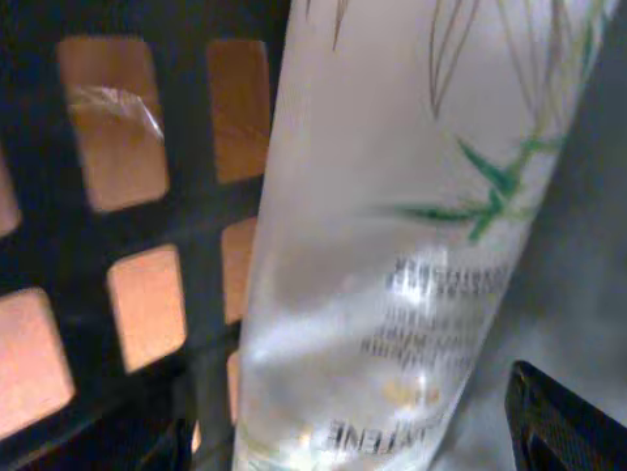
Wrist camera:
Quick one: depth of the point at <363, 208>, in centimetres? ~7.2 centimetres.
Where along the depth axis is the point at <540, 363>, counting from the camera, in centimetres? ~11.0 centimetres.
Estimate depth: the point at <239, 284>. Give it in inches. ~3.9 inches.
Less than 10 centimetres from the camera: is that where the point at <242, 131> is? Yep.
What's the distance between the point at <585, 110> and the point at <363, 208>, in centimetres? ~5.5 centimetres.
